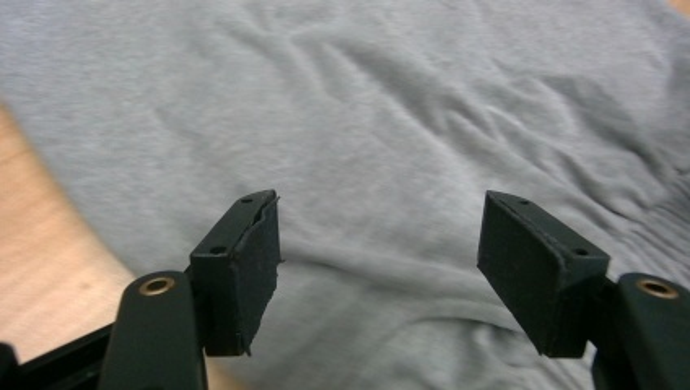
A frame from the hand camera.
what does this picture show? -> it shows a black gripper, its fingers apart, over a rumpled grey cloth lying on a light wooden surface.
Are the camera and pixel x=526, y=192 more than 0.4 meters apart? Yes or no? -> no
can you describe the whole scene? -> a grey piece of fabric with creases and folds covers most of a light wood surface, which peeks out mainly on the left. two black gripper fingers reach in from the bottom corners with nothing held between them.
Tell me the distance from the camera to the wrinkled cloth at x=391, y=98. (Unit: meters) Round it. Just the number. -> 0.20
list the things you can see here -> a grey cloth, a light wooden surface and two black gripper fingers.
